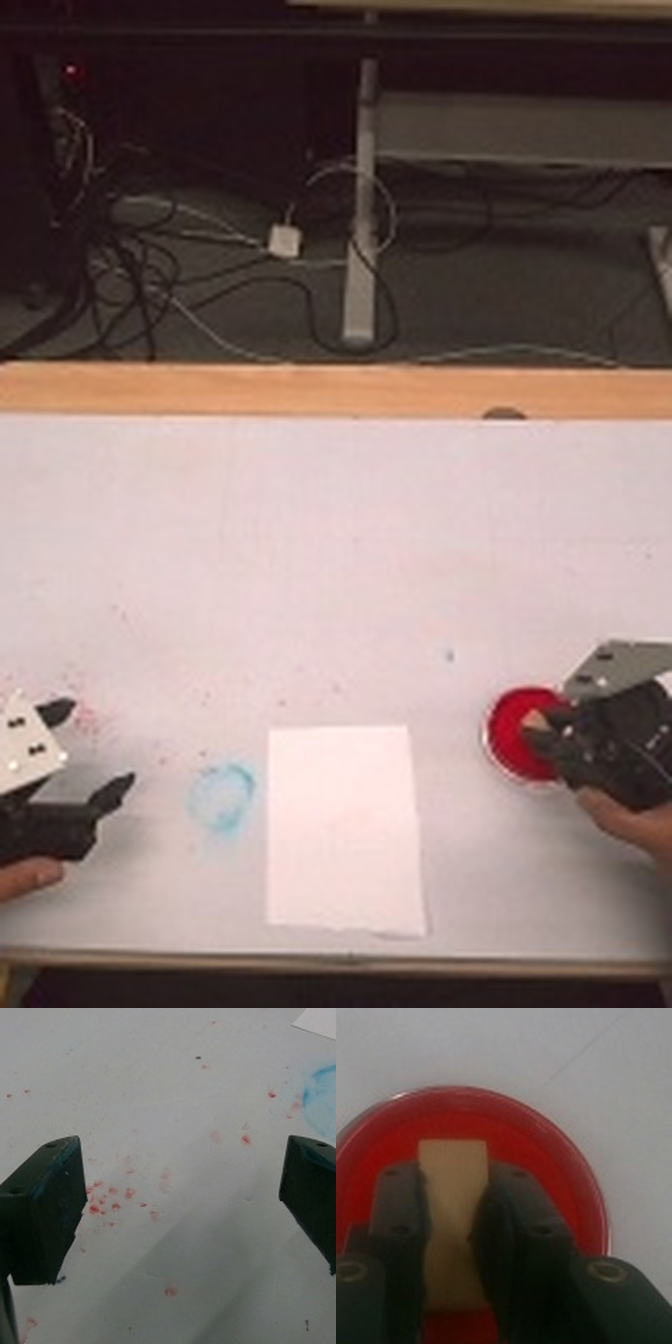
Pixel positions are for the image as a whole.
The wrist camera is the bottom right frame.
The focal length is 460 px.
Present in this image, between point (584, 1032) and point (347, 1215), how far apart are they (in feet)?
0.351

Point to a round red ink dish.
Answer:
[557, 1157]

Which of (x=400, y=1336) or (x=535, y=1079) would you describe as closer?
(x=400, y=1336)

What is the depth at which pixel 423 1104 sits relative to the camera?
0.126 m

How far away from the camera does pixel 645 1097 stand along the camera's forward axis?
0.165m

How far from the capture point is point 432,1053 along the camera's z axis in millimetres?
151

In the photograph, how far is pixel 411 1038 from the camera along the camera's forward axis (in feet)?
0.496

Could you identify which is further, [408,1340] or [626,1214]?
[626,1214]

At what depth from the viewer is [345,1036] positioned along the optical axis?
0.145 m

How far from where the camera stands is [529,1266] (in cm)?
7.7

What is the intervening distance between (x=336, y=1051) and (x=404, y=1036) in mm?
23

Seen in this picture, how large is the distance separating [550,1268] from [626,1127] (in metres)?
0.092

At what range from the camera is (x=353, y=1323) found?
5.8 cm

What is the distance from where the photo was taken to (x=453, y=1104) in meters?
0.129

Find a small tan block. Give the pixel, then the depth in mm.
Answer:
(453, 1173), 99 mm

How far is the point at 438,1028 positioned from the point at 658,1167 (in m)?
0.084

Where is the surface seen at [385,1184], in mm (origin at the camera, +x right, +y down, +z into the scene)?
(-24, 2, 91)

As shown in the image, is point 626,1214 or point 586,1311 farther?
point 626,1214

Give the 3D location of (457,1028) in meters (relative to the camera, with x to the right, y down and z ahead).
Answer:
(-0.016, -0.050, 0.158)
